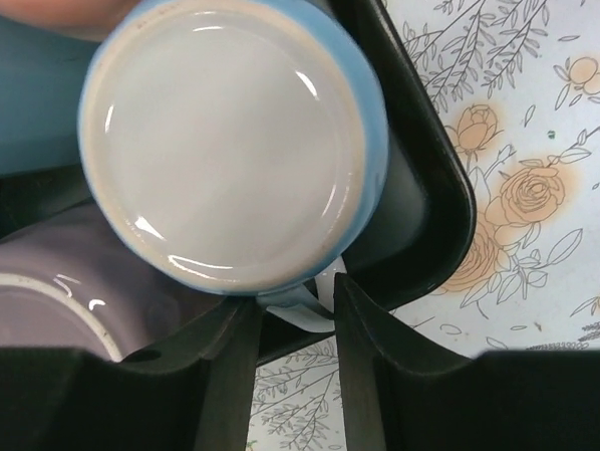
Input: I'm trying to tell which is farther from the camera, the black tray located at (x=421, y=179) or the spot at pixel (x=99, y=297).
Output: black tray located at (x=421, y=179)
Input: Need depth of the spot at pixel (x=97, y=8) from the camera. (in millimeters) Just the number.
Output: 103
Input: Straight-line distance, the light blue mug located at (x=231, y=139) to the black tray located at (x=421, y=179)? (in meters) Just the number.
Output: 0.108
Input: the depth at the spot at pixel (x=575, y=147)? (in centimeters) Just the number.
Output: 16.6
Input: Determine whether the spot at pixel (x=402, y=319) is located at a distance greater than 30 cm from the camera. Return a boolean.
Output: false
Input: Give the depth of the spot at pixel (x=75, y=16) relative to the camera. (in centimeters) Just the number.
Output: 10.4
